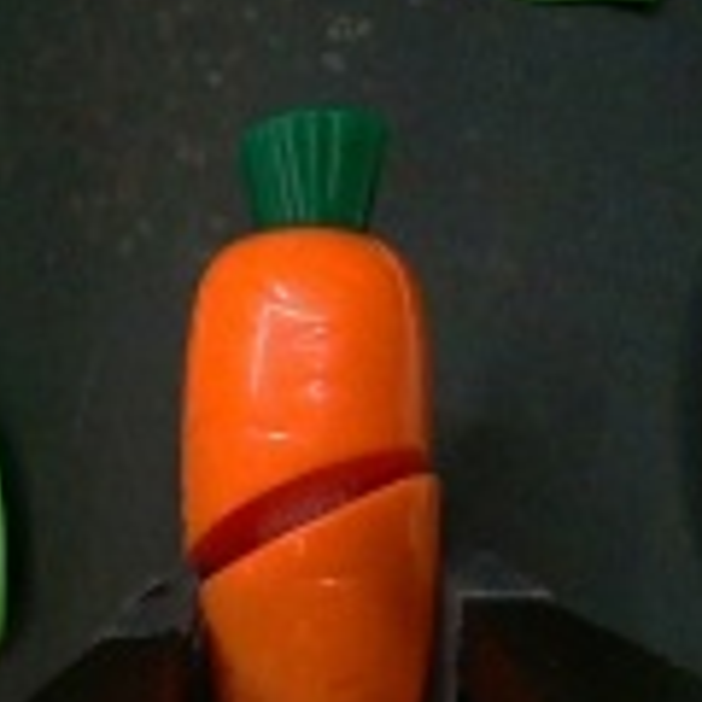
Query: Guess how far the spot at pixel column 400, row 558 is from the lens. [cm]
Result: 11.5 cm
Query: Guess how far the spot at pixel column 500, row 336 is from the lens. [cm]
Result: 18.6 cm
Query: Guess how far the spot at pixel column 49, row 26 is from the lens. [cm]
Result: 22.5 cm
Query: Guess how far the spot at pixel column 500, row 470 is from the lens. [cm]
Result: 18.2 cm
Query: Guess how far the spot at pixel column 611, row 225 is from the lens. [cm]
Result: 18.5 cm
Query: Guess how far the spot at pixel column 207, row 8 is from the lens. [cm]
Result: 21.5 cm
